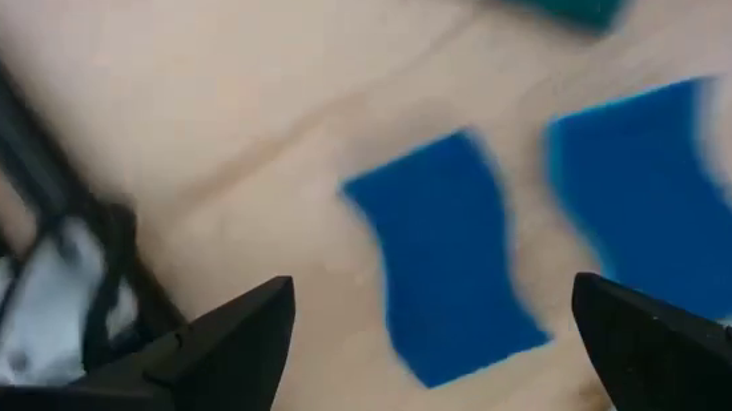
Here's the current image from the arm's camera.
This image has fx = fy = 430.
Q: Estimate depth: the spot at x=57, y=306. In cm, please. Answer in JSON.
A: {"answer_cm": 21.1}
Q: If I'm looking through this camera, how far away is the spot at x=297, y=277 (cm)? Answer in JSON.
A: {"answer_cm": 22.0}
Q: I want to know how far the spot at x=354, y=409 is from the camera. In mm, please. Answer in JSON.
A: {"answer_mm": 226}
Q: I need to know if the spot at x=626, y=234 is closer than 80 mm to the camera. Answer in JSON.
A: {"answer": false}
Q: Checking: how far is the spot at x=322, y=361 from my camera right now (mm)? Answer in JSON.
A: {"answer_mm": 225}
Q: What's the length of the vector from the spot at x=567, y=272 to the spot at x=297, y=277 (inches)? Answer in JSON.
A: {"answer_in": 5.2}
